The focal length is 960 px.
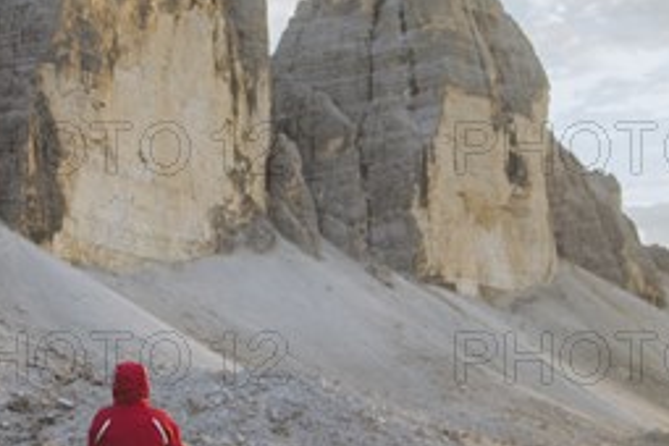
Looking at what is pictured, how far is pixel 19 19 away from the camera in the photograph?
6525 centimetres

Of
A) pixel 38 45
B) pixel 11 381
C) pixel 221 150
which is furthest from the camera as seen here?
pixel 221 150

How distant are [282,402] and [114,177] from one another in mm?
33582

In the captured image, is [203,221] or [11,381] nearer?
[11,381]

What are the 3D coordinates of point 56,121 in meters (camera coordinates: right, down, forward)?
(-18.96, -6.91, 63.56)

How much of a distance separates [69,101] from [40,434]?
36.1m

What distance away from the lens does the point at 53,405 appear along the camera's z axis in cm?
3811

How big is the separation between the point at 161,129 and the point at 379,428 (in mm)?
39164

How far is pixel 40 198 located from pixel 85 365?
66.3 ft

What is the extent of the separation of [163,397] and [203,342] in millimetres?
22469

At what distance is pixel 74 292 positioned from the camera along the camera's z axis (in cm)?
5178

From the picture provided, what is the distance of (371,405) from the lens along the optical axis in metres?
43.3

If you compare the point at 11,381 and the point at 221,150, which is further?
the point at 221,150

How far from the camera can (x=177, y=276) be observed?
68076mm

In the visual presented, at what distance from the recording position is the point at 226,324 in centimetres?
6357

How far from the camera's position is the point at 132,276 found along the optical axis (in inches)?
2579

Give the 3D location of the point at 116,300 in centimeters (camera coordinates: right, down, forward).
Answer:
(-1249, 444, 5392)

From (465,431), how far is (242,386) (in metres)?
15.2

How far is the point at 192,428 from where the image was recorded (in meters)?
33.9

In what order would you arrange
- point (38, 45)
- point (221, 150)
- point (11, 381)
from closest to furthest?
point (11, 381) → point (38, 45) → point (221, 150)

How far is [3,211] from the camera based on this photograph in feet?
198

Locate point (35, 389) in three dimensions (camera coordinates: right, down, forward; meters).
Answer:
(-12.96, 7.24, 40.31)

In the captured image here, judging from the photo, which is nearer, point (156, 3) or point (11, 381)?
point (11, 381)
